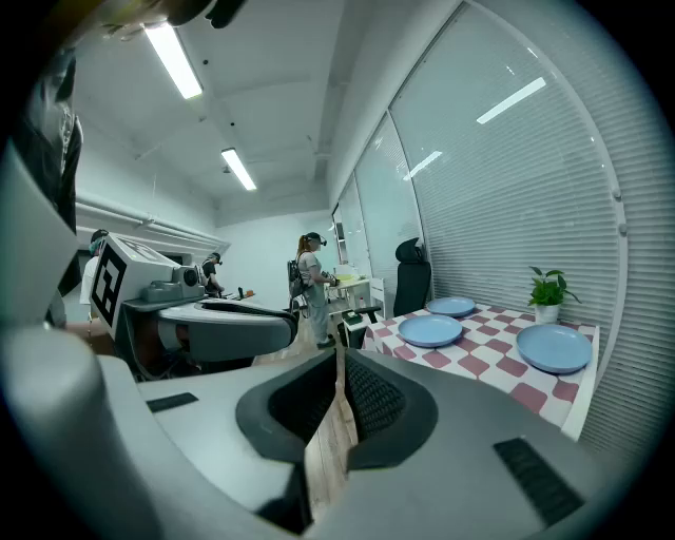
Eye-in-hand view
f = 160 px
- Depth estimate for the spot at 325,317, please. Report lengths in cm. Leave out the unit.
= 198
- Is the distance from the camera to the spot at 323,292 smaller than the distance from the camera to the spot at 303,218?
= yep
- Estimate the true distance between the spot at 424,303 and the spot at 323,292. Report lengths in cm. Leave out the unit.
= 124
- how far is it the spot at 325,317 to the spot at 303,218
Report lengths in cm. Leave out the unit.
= 284
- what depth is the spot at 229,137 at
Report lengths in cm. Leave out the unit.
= 176
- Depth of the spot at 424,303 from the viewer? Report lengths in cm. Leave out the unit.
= 95
